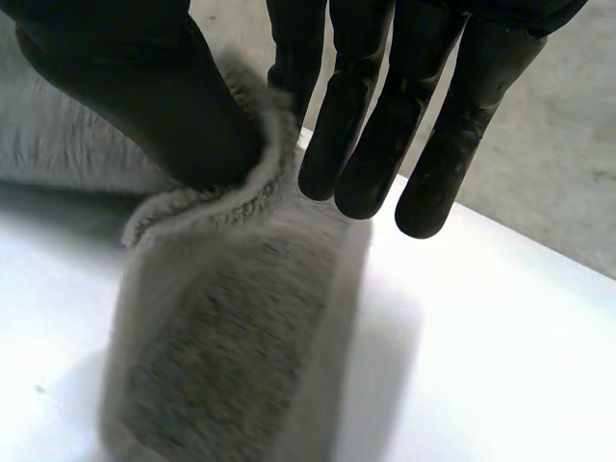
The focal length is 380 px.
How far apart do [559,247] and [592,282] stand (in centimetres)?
6.1

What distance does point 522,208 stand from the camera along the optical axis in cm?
50.5

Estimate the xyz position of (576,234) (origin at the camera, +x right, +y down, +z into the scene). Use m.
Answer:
(0.350, 0.008, 0.485)

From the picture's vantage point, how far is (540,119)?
472 mm

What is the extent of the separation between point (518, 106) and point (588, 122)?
0.080 m

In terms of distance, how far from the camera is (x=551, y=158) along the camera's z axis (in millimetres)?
477

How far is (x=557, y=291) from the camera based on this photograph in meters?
0.407

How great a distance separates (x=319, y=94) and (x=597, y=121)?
0.364 metres

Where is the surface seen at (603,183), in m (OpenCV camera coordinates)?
(0.366, -0.055, 0.460)

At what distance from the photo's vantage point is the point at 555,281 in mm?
422

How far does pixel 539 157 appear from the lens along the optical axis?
0.482 meters

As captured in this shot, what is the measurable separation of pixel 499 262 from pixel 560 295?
0.226ft

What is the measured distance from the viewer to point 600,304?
412mm

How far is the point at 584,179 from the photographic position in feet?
1.533

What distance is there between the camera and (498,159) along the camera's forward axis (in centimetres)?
50.4

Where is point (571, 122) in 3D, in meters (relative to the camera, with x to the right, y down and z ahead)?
(0.326, -0.129, 0.460)
